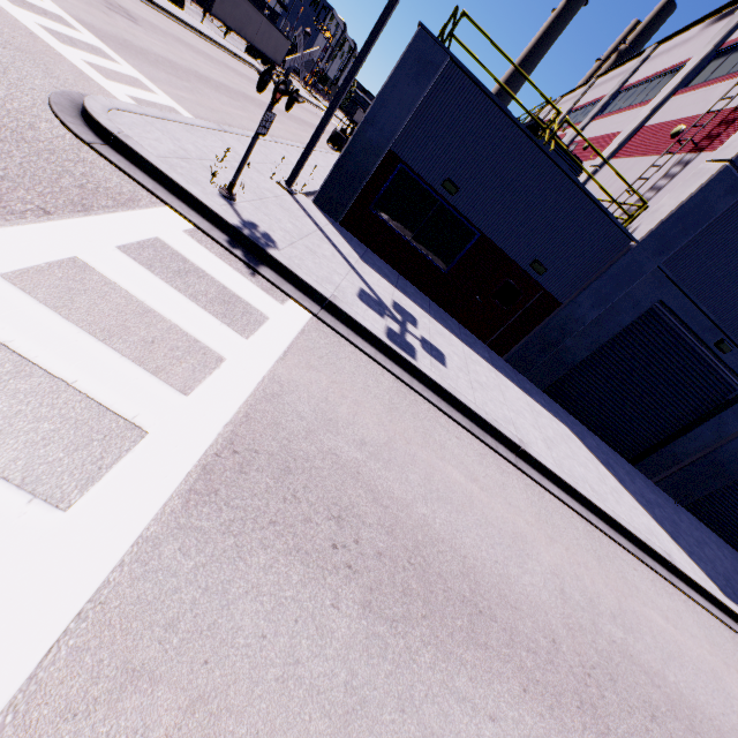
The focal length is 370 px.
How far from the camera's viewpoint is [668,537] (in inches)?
395

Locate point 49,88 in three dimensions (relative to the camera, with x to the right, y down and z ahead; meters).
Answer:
(-5.38, -4.72, 6.20)

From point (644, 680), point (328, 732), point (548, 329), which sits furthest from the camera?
point (548, 329)

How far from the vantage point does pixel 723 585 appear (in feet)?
33.6

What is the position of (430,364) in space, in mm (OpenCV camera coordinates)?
(1292, -85, 7730)

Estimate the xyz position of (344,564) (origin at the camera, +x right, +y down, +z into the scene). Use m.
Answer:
(-0.23, 1.81, 3.41)

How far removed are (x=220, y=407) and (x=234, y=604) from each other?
1.81 metres

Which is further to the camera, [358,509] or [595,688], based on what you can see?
[595,688]

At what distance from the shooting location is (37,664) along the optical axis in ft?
6.16

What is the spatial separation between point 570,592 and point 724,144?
12094mm

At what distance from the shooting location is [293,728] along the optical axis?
2348 mm

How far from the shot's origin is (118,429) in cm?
296

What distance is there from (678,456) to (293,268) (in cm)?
1541

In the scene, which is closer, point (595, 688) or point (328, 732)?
point (328, 732)

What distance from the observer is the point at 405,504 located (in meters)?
4.54

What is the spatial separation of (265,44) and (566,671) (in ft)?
170

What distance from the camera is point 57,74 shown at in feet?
22.2

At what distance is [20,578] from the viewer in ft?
6.72

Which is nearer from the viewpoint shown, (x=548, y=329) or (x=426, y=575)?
(x=426, y=575)

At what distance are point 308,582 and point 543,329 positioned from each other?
11136mm

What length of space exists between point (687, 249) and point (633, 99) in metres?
13.8

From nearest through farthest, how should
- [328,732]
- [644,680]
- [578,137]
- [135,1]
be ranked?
1. [328,732]
2. [644,680]
3. [135,1]
4. [578,137]

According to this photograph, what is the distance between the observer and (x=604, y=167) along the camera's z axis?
52.6ft
